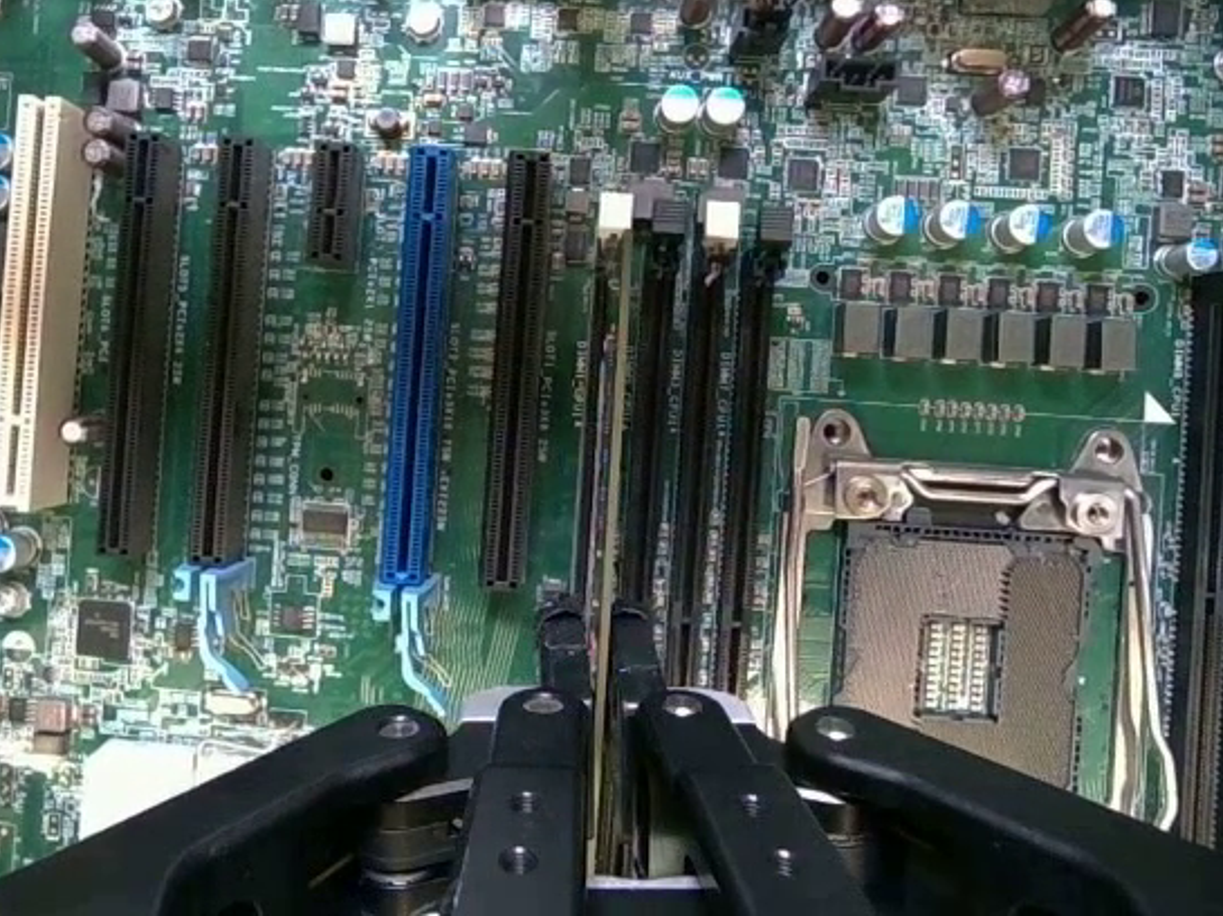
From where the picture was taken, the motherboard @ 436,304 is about 18.0 cm away.
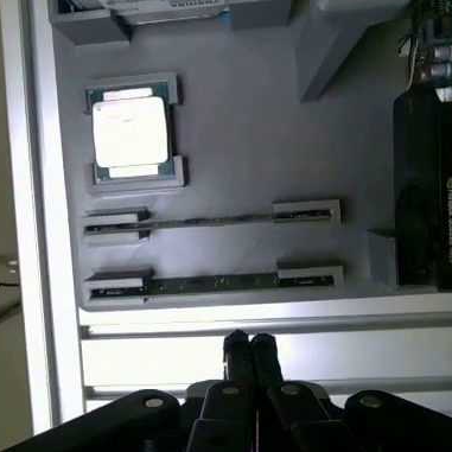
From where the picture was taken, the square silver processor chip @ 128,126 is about 26.2 cm away.
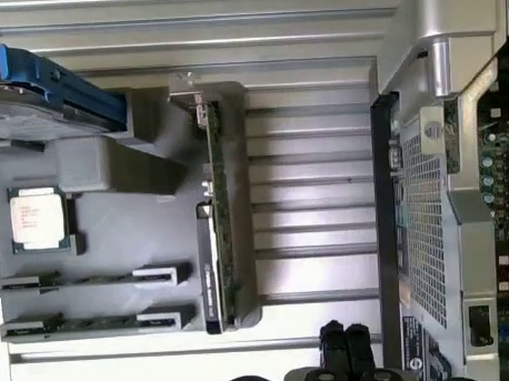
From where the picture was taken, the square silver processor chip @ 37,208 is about 34.9 cm away.
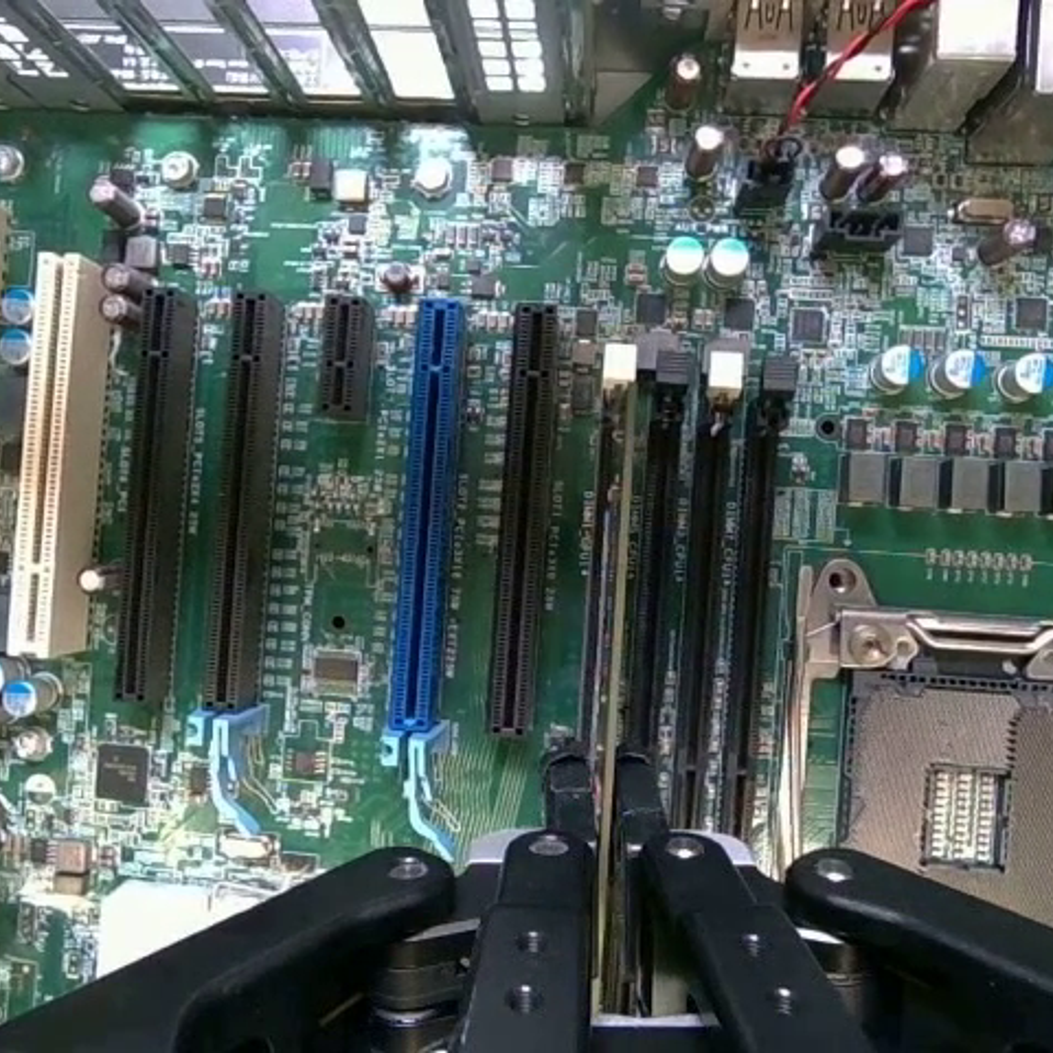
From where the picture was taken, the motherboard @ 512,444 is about 18.0 cm away.
